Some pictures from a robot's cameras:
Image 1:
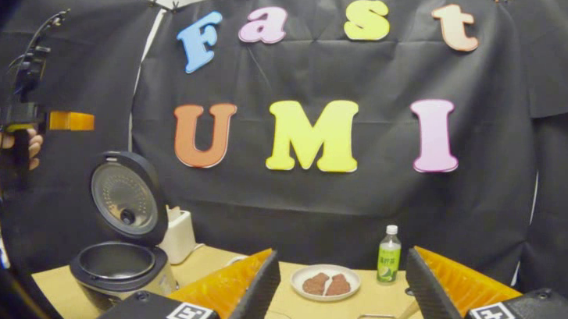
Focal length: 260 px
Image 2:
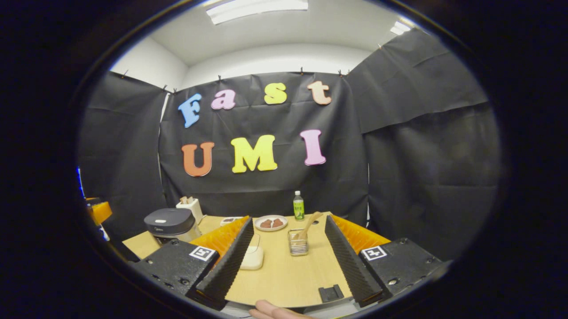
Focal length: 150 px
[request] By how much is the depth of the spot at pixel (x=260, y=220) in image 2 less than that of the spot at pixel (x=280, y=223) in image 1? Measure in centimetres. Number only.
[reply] 13.4
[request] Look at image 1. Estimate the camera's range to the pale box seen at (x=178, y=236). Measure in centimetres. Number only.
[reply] 77.6
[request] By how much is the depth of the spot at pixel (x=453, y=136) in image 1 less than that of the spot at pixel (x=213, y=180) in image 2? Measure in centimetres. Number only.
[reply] 27.1
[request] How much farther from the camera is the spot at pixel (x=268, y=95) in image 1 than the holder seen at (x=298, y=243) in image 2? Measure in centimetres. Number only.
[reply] 53.6
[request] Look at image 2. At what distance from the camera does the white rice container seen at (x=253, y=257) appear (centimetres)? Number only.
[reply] 41.4
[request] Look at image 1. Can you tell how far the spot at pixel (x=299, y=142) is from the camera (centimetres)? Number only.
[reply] 96.5
